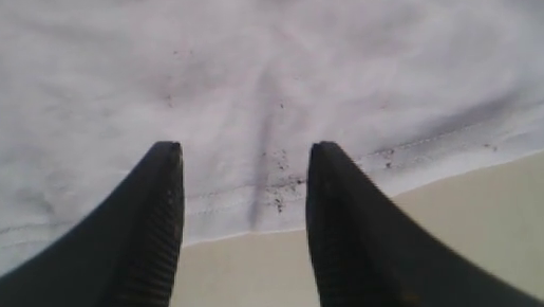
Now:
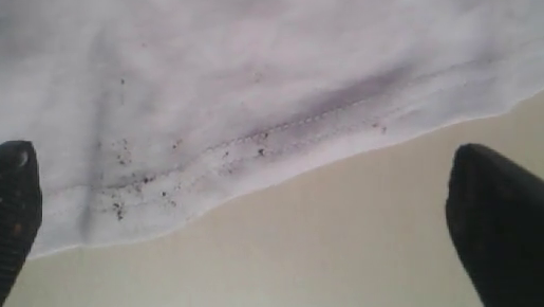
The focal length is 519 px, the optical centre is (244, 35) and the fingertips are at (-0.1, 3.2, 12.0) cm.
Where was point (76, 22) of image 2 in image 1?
[249, 63]
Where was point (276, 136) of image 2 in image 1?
[400, 152]
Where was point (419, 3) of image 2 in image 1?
[519, 43]
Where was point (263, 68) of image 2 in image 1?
[388, 97]
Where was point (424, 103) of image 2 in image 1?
[529, 127]
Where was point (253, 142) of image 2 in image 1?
[381, 157]
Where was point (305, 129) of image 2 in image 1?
[425, 147]
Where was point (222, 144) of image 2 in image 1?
[356, 157]
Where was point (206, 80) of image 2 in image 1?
[344, 106]
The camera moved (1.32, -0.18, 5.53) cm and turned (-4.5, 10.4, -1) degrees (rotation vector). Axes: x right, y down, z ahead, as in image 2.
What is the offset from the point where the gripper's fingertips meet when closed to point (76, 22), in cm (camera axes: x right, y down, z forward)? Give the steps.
Same point in image 1: (249, 63)
Lens distortion: small
Without the rotation = (249, 63) rotated by (4.5, -10.4, 1) degrees = (154, 21)
Disparity in x = 154 - 76 = 78 px
Pixels from centre = 154 - 244 = -90 px
Depth = (focal length · move right - pixels from centre · move ahead) / disparity = (519 · 1.32 - (-90) · 5.53) / 78 = (685.08 - (-497.7)) / 78 = 1182.78 / 78 = 15.2 cm
Right of the camera = (x - centre x) · depth / focal length = (76 - 244) · 15.2 / 519 = -4.9 cm
Down from the camera = (y - centre y) · depth / focal length = (22 - 35) · 15.2 / 519 = -0.4 cm
From the fingertips = (right, down, depth) - fingertips = (-4.9, -0.4, 15.2) - (-0.1, 3.2, 12.0) = (-4.8, -3.6, 3.2) cm
Is that point where the fingertips would close? no
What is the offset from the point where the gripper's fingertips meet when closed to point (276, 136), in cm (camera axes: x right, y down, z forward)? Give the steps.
Same point in image 1: (400, 152)
Lens distortion: small
Without the rotation = (400, 152) rotated by (4.5, -10.4, 1) degrees = (298, 108)
Disparity in y = 108 - 136 = -28 px
Pixels from centre = 108 - 35 = 73 px
Depth = (focal length · move down - pixels from centre · move ahead) / disparity = (519 · (-0.18) - 73 · 5.53) / (-28) = (-93.42 - 403.69) / (-28) = -497.11 / (-28) = 17.8 cm
Right of the camera = (x - centre x) · depth / focal length = (276 - 244) · 17.8 / 519 = 1.1 cm
Down from the camera = (y - centre y) · depth / focal length = (136 - 35) · 17.8 / 519 = 3.5 cm
From the fingertips = (right, down, depth) - fingertips = (1.1, 3.5, 17.8) - (-0.1, 3.2, 12.0) = (1.2, 0.3, 5.8) cm
Is that point where the fingertips would close? no
